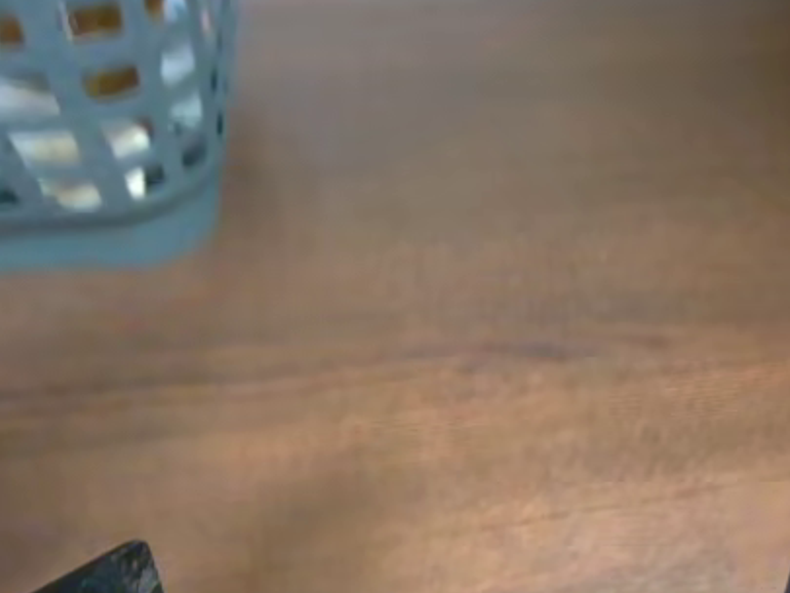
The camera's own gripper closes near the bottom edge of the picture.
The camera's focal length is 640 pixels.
the basket @ (x=43, y=209) lateral side relative to the gripper	Left.
the basket @ (x=43, y=209) camera distance	26 cm.
